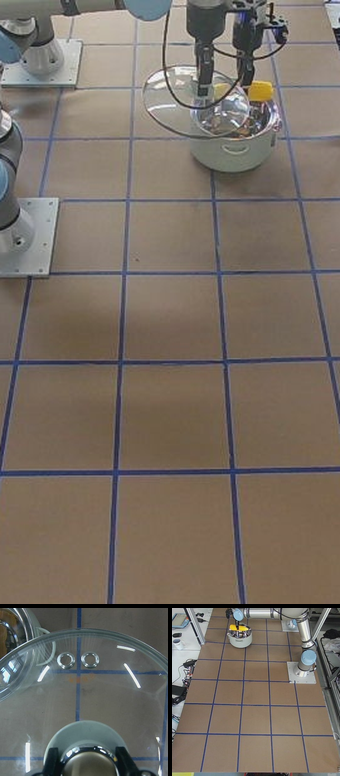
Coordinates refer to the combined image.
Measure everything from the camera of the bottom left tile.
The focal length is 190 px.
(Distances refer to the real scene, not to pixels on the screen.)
- line length the spot at (106,711) to the spot at (157,692): 13 cm.
- the spot at (106,711)/the spot at (91,728) farther from lens: The spot at (106,711).
- depth at the spot at (68,696): 43 cm.
- camera depth of the spot at (131,735): 51 cm.
- 3D distance between the spot at (91,728) and the spot at (131,735): 38 cm.
